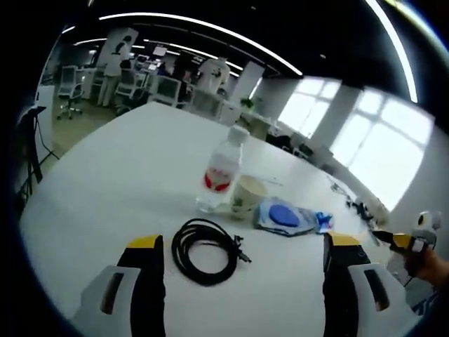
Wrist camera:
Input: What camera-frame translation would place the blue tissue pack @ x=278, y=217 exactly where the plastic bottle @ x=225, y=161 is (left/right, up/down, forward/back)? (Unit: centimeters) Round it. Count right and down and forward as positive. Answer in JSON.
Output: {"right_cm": -12, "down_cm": -13, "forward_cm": -13}
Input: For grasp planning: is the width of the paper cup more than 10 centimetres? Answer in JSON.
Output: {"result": false}
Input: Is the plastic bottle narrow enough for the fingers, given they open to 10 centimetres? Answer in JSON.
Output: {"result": true}
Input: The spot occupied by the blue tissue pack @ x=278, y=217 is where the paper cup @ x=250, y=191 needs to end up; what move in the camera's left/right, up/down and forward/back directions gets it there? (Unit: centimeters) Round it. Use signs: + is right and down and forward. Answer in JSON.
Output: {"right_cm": 8, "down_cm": 8, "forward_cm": 9}
